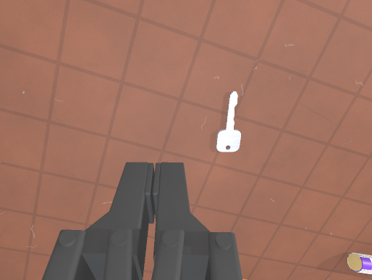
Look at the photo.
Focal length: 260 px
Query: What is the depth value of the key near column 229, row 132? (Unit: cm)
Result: 20.6 centimetres.
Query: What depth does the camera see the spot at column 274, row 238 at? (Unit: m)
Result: 0.263 metres.
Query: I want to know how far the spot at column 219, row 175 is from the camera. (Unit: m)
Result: 0.225 metres.
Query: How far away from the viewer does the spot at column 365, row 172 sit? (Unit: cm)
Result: 24.3 centimetres.
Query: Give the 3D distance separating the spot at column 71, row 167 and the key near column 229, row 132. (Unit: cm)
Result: 13.1 centimetres.
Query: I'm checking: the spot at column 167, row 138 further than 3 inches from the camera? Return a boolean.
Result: True
